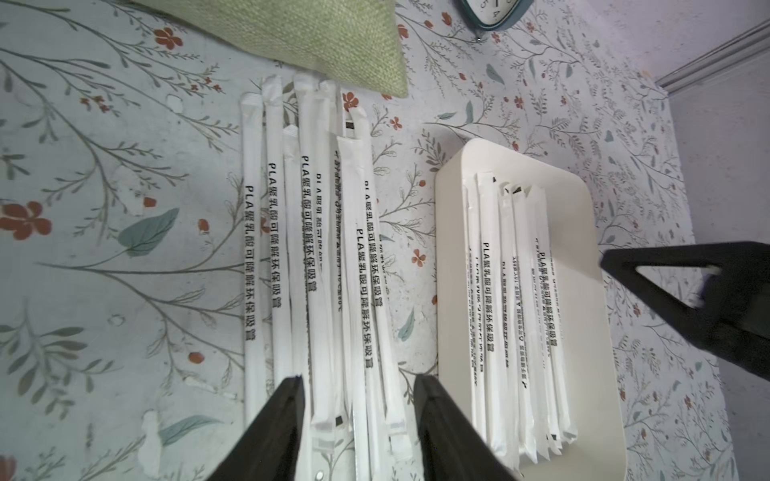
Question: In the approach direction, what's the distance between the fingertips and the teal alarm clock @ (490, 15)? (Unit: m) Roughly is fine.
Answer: approximately 0.29 meters

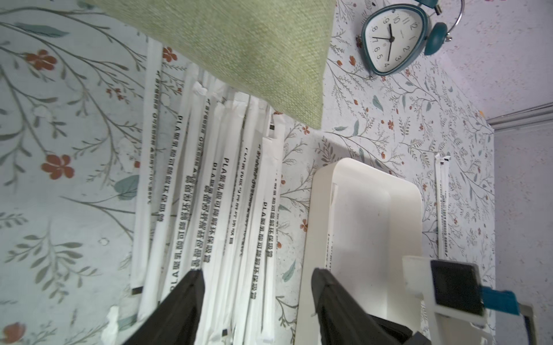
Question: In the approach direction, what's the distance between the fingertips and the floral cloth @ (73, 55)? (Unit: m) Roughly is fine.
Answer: approximately 0.11 meters

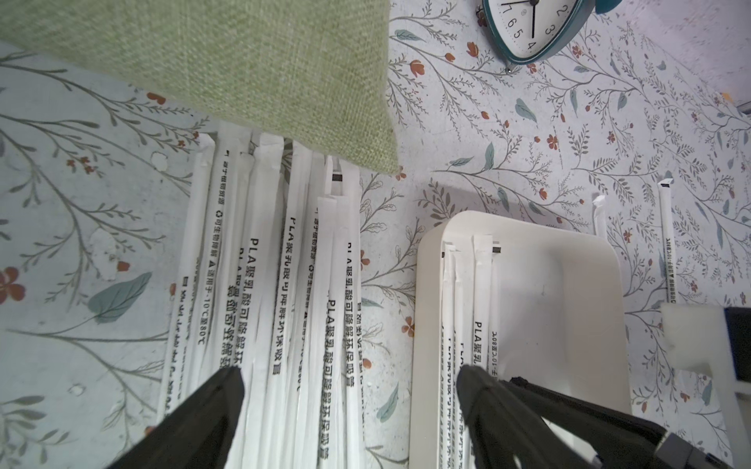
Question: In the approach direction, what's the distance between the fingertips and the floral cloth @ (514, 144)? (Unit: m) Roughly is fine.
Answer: approximately 0.20 meters

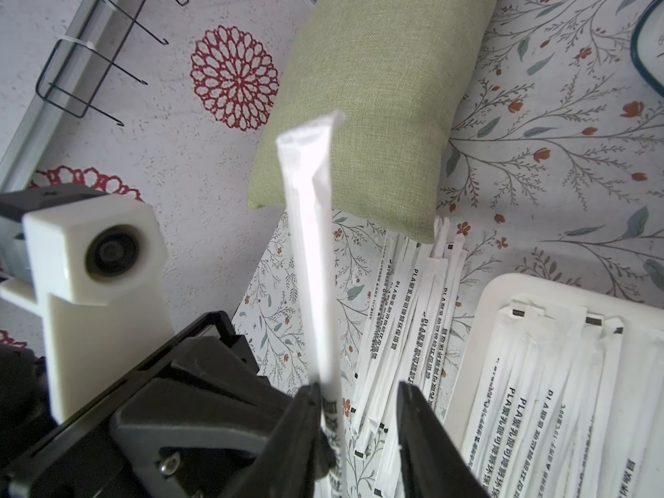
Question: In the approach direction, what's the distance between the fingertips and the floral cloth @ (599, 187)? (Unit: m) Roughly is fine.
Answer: approximately 0.19 meters

